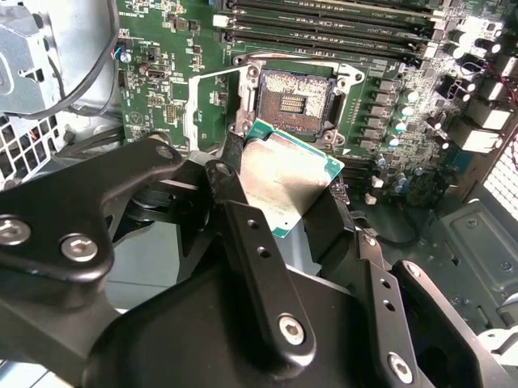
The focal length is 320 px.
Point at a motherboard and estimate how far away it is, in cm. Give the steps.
Position in the image: (394, 86)
Edges: (123, 103), (511, 103)
Size in pixels = 511 − 123 = 388 px
Physical size ≈ 30.7 cm
Depth = focal length × physical size / size in pixels = 320 × 30.7 / 388 = 25.3 cm
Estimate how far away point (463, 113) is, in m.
0.265
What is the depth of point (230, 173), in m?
0.114
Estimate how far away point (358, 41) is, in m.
0.234
